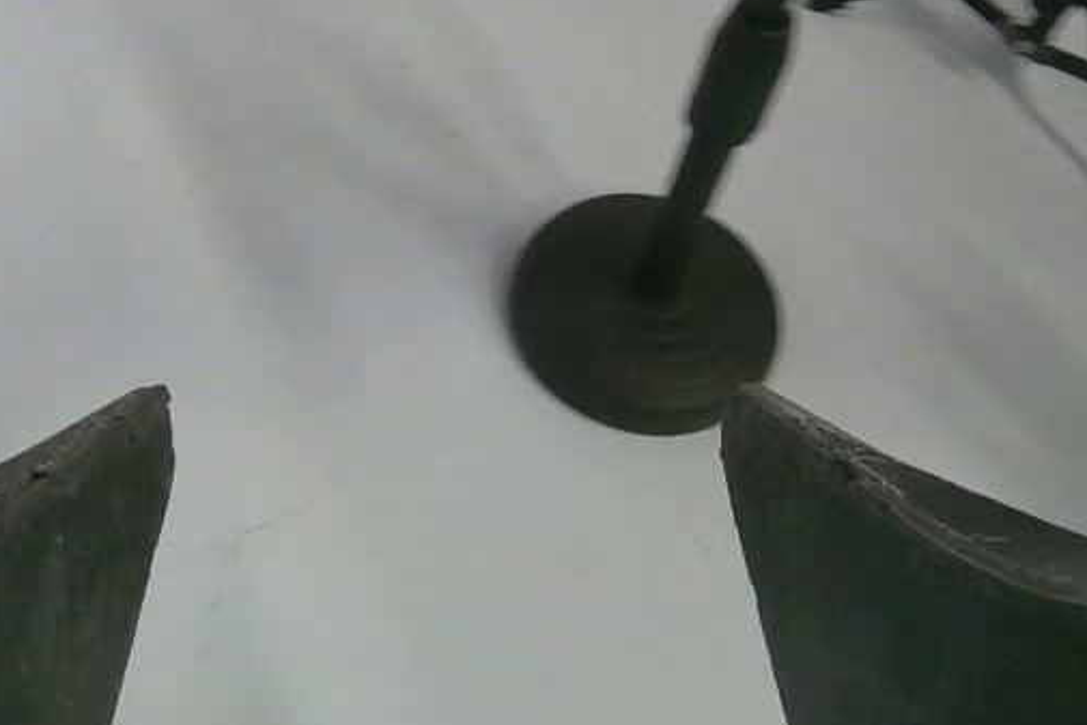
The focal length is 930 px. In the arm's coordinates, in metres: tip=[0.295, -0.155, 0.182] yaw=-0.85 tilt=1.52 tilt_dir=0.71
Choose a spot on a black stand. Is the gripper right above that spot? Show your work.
Black stand: pixel (644, 315)
Spot straight below the gripper: (423, 692)
Error right in the image ≈ 0.083 m
Error up in the image ≈ 0.134 m
Image right, in the arm's axes = (cos(yaw), sin(yaw)) = (cos(-0.85), sin(-0.85)) = (0.660, -0.751)
Image up, in the arm's axes = (-sin(yaw), cos(yaw)) = (0.751, 0.660)
Move = error right × image right + error up × image up = 0.083 × (0.660, -0.751) + 0.134 × (0.751, 0.660) = (0.155, 0.026) m
Target = tip + move = (0.295, -0.155) + (0.155, 0.026) = (0.450, -0.129) m
Length of the move = √(0.155² + 0.026²) = 0.157 m
Lined up (within 0.02 m)? 0.157 ≥ 0.02, so no
